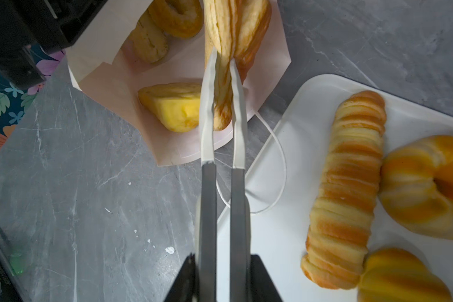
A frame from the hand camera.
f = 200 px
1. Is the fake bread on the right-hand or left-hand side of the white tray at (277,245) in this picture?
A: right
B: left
A
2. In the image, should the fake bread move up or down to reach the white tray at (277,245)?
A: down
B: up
A
